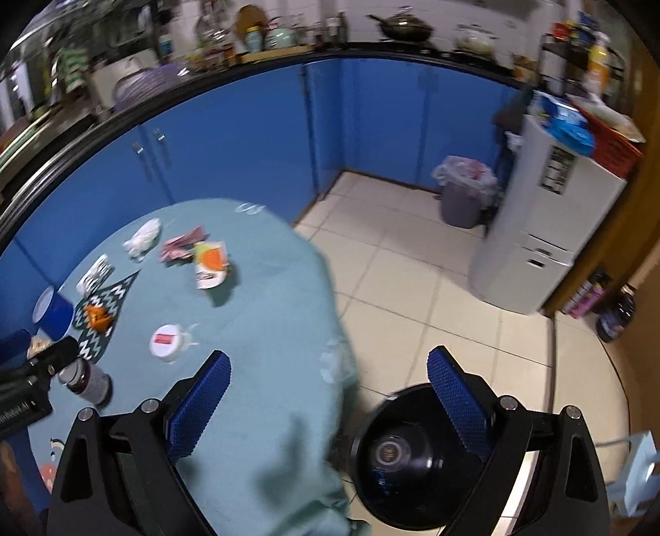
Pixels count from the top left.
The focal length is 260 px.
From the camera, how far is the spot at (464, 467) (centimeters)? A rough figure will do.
That's 32 centimetres.
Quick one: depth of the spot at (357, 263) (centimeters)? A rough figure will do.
It's 108 centimetres away.
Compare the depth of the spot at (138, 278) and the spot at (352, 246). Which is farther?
The spot at (352, 246) is farther.
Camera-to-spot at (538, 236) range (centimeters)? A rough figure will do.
About 63 centimetres from the camera.
